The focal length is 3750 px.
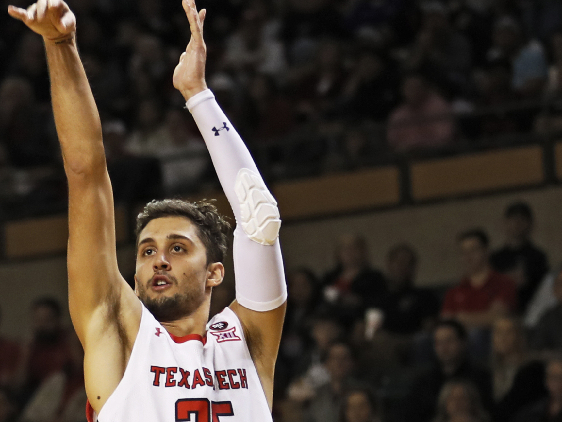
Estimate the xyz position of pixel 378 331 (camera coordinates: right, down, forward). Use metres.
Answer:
(0.59, 0.72, 22.62)

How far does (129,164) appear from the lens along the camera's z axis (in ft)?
85.7

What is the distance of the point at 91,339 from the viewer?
32.3 feet

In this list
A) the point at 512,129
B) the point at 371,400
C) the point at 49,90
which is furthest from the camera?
the point at 49,90

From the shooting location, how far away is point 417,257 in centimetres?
2579

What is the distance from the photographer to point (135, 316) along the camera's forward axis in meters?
9.98

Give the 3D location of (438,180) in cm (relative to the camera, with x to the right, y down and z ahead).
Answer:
(109, -21, 2597)

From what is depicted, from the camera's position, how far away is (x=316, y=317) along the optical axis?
22578mm

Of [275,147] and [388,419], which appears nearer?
[388,419]

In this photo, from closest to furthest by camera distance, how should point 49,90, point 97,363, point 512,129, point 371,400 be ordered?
point 97,363, point 371,400, point 512,129, point 49,90

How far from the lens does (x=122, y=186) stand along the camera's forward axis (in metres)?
26.1

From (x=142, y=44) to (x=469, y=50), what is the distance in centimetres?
291

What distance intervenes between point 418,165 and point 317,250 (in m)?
1.13

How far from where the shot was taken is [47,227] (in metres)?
27.8

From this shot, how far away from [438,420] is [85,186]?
1041 centimetres

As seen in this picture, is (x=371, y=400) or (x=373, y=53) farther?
(x=373, y=53)

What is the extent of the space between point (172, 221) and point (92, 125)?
365 millimetres

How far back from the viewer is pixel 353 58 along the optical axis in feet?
89.8

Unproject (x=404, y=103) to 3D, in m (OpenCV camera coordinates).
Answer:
(0.87, -0.75, 26.36)

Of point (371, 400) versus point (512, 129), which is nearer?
point (371, 400)

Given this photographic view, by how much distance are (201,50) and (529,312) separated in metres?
11.9

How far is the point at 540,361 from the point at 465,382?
49cm

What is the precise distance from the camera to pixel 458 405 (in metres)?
19.6
